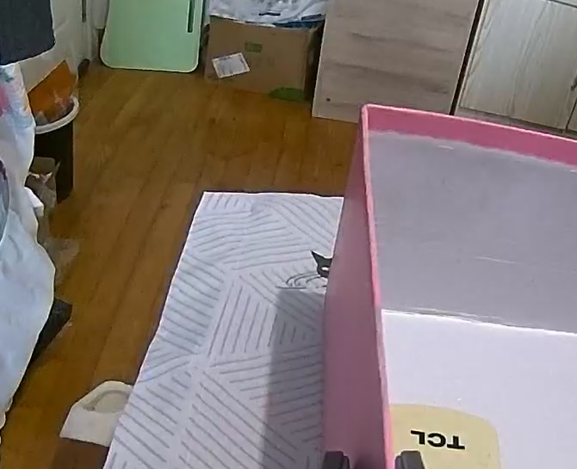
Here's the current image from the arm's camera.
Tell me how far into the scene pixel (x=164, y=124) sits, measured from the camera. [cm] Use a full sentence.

Measured from the camera, pixel (x=164, y=124) is 196.7 centimeters away.

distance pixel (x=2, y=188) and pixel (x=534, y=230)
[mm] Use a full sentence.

The segment joining pixel (x=2, y=188) and pixel (x=534, y=230) has a length of 910 millimeters.

